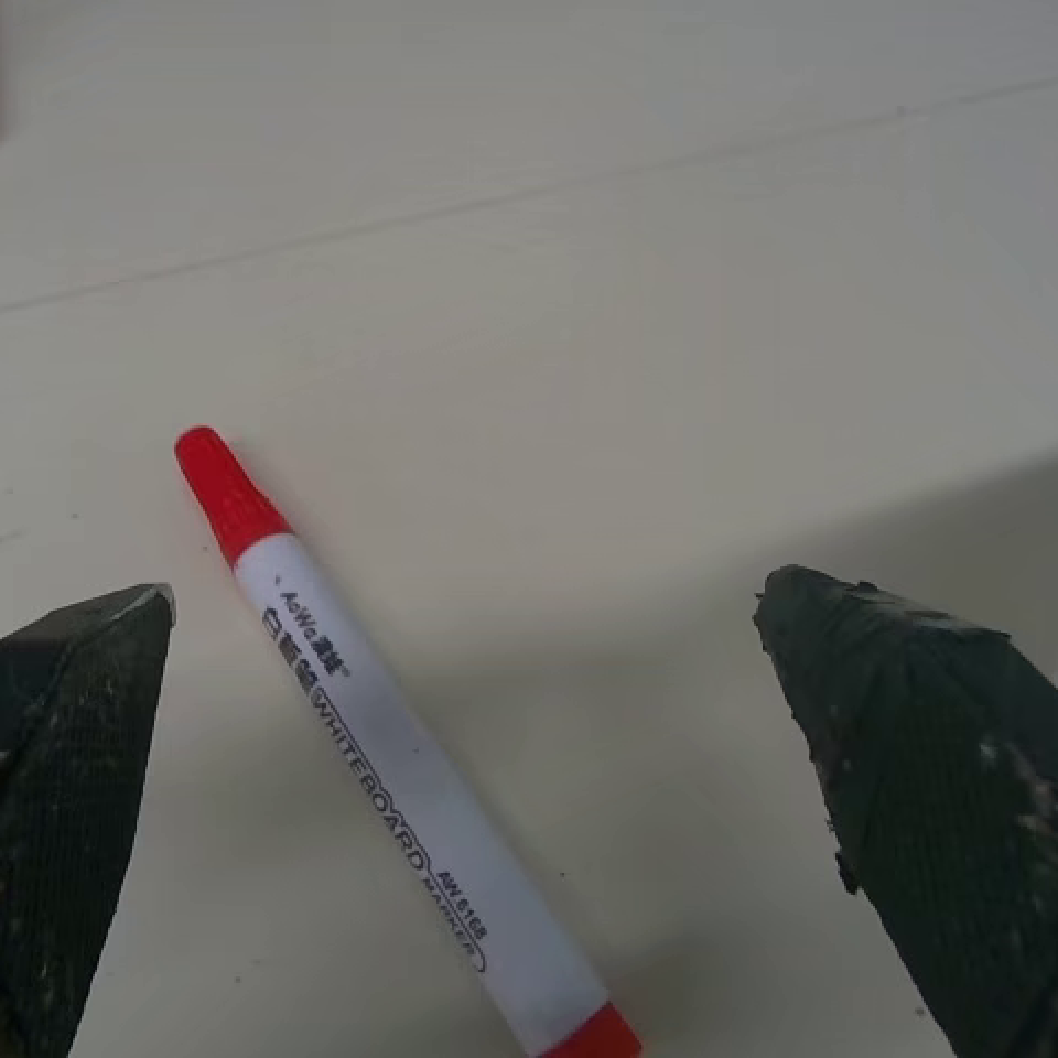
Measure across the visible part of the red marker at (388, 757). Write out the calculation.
Actual size: about 1.4 cm
Endpoints: (357, 778), (429, 732)
Size in pixels = sqrt((429 - 357)^2 + (778 - 732)^2) = 85 px
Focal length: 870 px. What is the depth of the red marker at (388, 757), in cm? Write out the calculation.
Distance = focal length * actual size / size in pixels = 870 * 1.4 / 85 = 14.3 cm
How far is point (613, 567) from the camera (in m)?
0.162
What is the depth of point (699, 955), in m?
0.127
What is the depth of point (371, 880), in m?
0.138
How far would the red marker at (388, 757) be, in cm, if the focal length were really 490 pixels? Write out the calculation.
Distance = focal length * actual size / size in pixels = 490 * 1.4 / 85 = 8.1 cm
